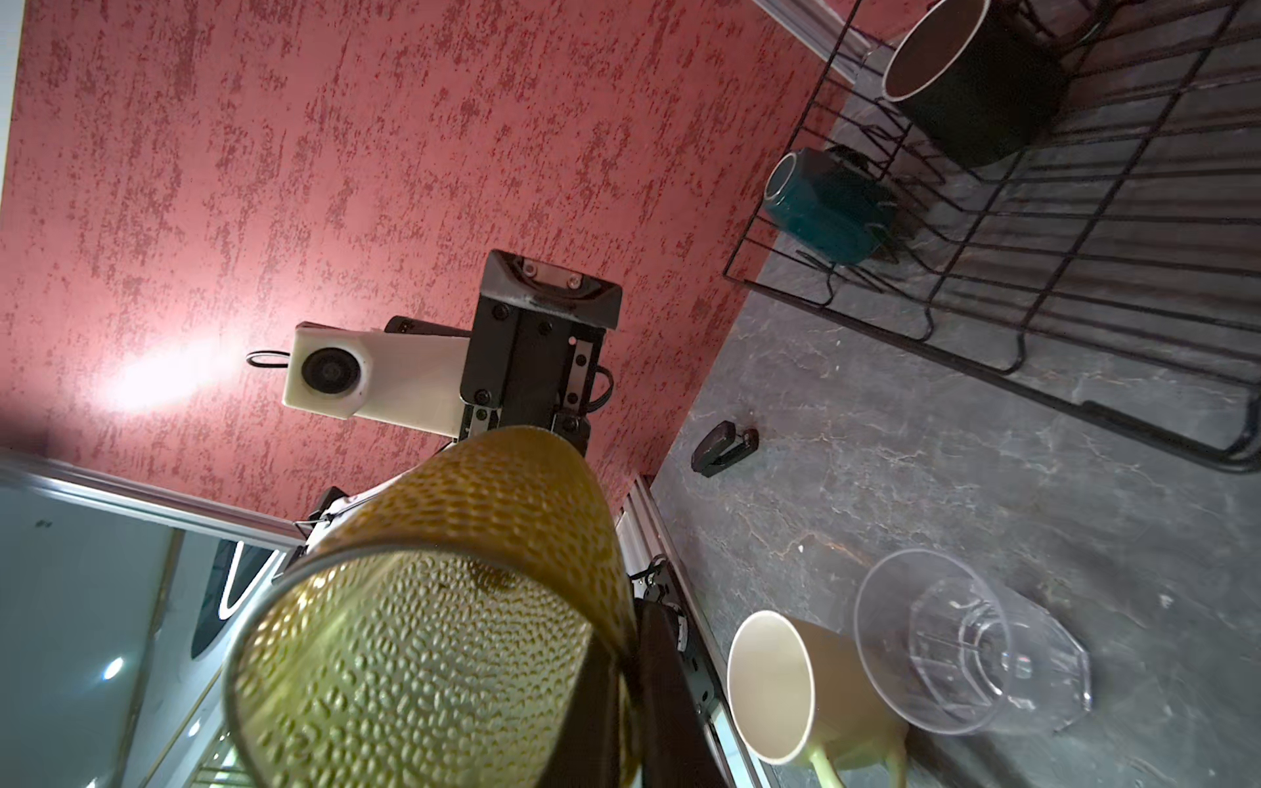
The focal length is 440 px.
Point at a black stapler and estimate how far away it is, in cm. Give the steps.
Location: (722, 448)
Edge pixels: (690, 465), (752, 429)
Size in the image = √((752 − 690)² + (465 − 429)²) = 72 px
Actual size ≈ 9.7 cm
Depth = focal length × actual size / size in the image = 440 × 9.7 / 72 = 59.3 cm
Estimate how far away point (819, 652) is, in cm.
28.6
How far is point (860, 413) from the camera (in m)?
0.44
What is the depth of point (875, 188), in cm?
43.6
